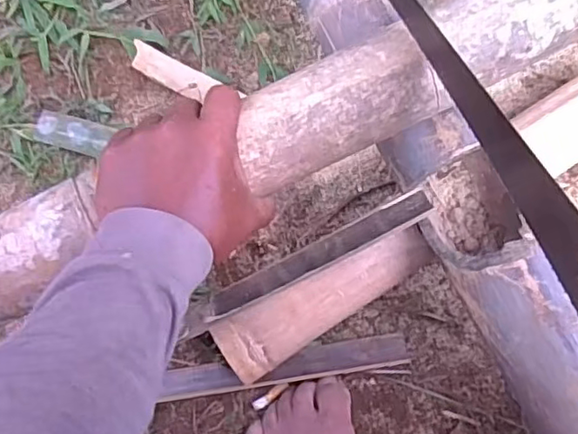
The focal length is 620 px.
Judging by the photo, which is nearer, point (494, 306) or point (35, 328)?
point (35, 328)

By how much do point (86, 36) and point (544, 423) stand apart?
60.5 cm

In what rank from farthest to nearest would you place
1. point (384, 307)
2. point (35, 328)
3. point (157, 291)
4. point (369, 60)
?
point (384, 307), point (369, 60), point (157, 291), point (35, 328)

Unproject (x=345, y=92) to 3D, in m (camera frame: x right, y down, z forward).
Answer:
(0.039, -0.085, 0.422)

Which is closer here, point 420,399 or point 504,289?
point 504,289

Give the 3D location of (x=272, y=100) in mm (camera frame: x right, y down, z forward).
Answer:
(-11, -81, 427)

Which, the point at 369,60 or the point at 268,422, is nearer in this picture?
the point at 369,60

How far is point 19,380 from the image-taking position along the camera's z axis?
0.267m

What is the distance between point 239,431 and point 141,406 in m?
0.307

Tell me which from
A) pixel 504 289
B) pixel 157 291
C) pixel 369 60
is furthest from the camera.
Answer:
pixel 504 289

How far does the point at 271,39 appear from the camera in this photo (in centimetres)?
69.4

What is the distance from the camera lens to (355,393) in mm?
592

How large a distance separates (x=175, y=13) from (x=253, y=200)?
372 mm

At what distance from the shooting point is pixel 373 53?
1.403 feet

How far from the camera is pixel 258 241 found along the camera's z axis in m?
0.633

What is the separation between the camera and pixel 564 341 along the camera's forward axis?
45.1 centimetres

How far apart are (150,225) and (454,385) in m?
0.361

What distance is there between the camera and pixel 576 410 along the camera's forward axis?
45.0 cm

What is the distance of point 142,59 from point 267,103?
1.032 ft

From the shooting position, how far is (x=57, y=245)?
0.418 m

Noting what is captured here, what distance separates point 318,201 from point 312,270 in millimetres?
143

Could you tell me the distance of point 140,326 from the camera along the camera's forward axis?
1.046 feet

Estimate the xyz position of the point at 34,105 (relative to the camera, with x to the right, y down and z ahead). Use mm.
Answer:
(-275, -121, 675)
